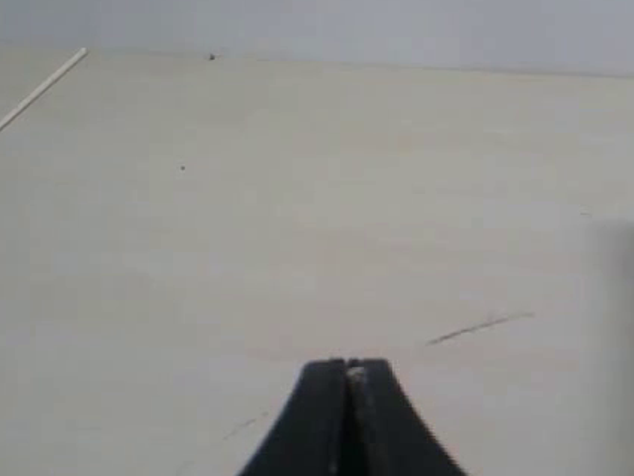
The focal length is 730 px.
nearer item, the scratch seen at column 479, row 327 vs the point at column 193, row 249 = the scratch seen at column 479, row 327
